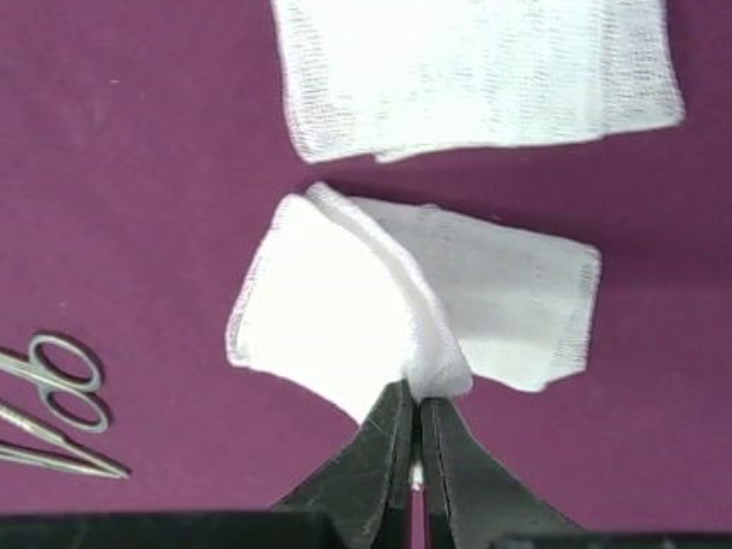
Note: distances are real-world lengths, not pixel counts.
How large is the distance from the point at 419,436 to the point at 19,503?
0.969ft

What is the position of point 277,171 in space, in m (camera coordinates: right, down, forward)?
(-0.021, -0.024, 0.165)

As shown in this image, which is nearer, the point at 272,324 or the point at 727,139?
the point at 727,139

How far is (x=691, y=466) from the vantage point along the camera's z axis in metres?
0.180

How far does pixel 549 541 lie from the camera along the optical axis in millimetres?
32

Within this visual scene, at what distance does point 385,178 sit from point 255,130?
0.032 metres

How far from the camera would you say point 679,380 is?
163mm

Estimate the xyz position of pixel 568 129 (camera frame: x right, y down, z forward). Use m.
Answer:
(0.041, -0.029, 0.134)

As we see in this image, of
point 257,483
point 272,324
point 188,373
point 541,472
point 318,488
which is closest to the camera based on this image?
point 318,488

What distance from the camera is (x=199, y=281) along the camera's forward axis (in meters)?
0.197

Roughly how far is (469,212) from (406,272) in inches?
1.10

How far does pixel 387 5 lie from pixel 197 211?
7.7 cm

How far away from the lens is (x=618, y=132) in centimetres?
13.1

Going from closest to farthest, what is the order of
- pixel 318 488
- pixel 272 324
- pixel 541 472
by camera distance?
pixel 318 488 < pixel 272 324 < pixel 541 472

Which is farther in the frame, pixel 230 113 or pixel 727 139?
pixel 230 113

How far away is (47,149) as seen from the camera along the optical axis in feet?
0.606

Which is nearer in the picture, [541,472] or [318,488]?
[318,488]

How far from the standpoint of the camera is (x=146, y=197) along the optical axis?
184mm

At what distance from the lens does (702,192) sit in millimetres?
133

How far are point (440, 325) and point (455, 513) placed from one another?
56mm

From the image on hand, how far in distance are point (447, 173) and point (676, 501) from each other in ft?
0.406

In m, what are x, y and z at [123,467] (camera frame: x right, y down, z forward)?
(-0.099, 0.080, 0.280)

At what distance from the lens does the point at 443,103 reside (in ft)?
0.459
